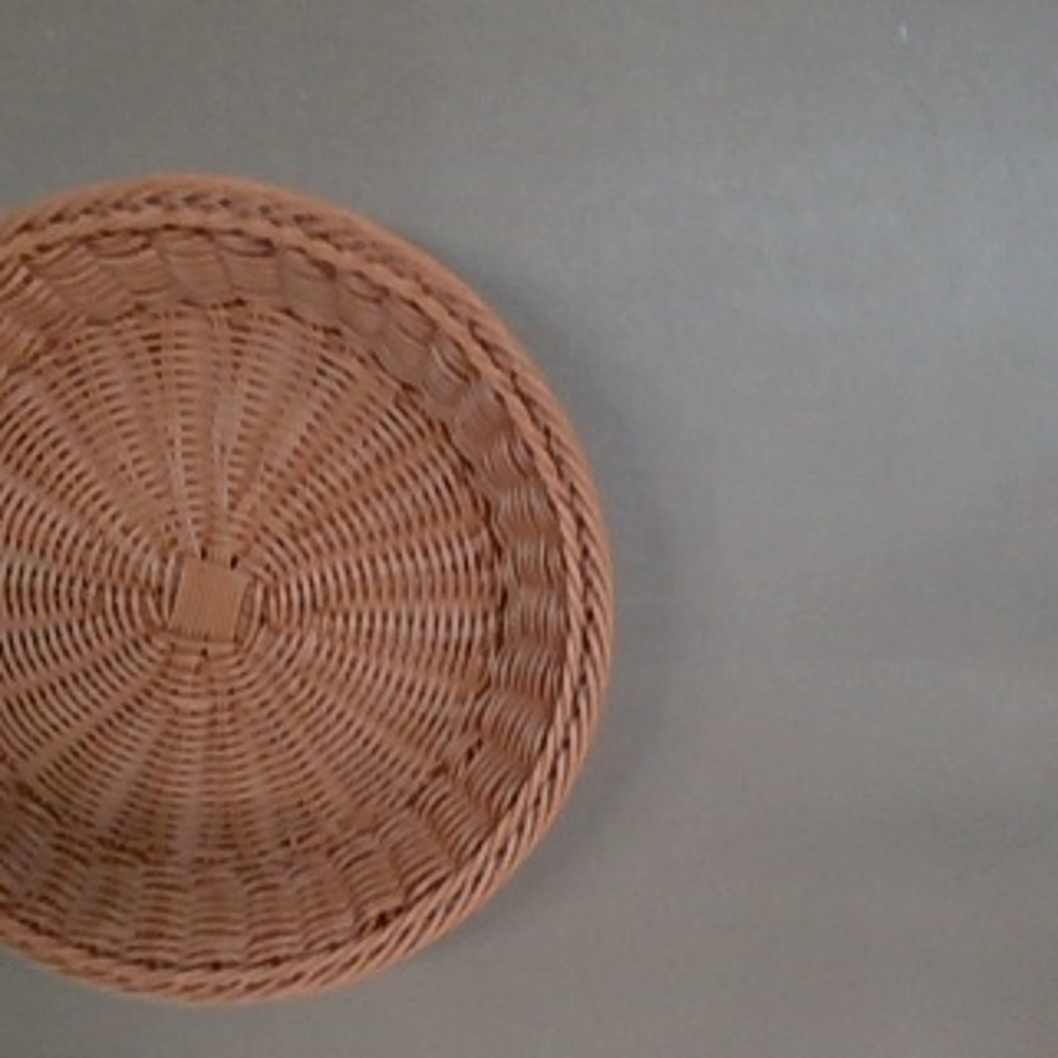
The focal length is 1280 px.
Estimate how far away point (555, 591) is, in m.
0.457
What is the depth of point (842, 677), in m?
0.514
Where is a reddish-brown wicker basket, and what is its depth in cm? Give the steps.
Position in the image: (199, 585)
Endpoints: (196, 179), (196, 997)
Size in pixels = 997 - 179 = 818 px
Real size ≈ 29.0 cm
Depth = focal length · real size / size in pixels = 1280 · 29.0 / 818 = 45.4 cm
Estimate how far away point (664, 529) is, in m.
0.498
